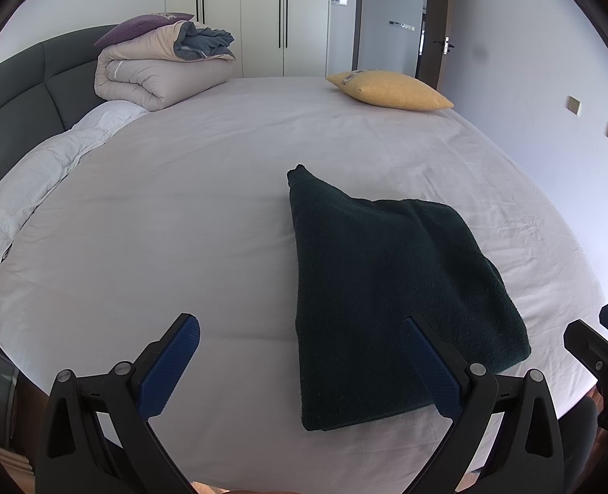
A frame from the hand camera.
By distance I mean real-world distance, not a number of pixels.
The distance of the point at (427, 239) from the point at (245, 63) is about 2317 millimetres.
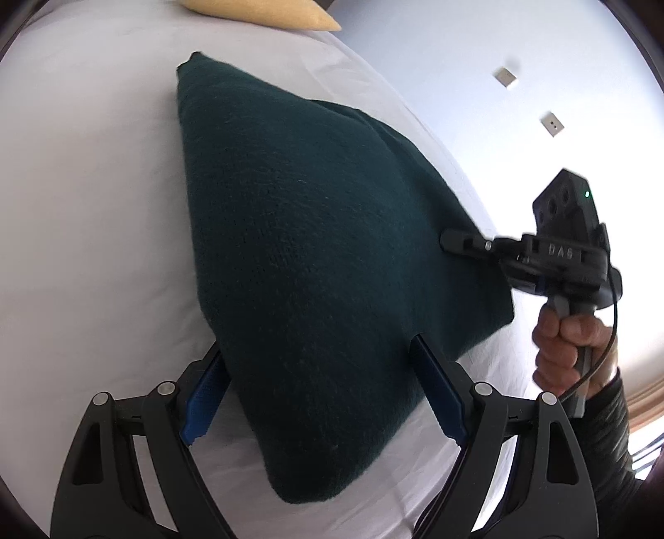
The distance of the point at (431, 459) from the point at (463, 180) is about 435 millimetres.
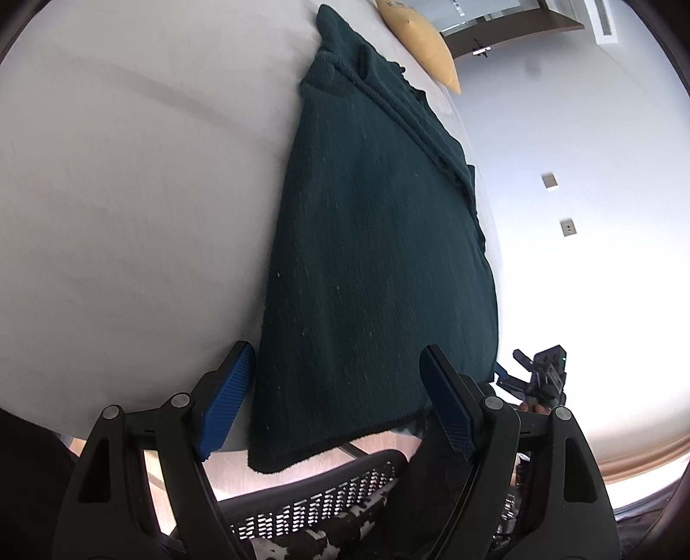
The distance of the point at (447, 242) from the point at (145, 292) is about 326 millimetres.
